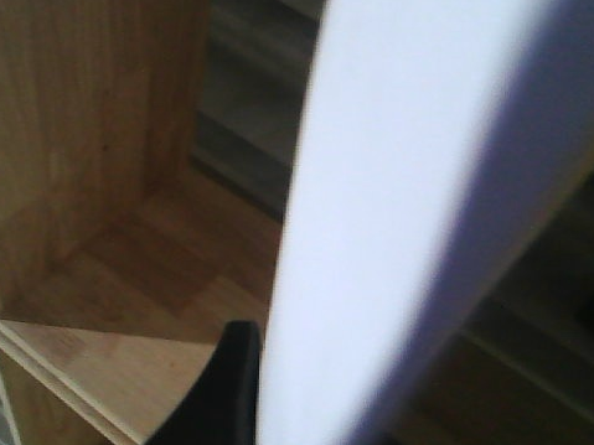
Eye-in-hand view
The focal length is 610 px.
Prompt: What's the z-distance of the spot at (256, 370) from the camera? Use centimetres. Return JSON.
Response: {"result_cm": 10}

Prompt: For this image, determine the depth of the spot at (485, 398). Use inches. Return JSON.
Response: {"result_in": 26}

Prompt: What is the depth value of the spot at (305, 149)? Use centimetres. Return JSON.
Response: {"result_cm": 6}

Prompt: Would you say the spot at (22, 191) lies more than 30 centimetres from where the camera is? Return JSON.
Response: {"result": true}

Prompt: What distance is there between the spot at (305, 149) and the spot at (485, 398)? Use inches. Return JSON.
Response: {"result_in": 26}

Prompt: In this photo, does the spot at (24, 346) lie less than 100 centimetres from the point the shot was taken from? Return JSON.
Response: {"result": true}

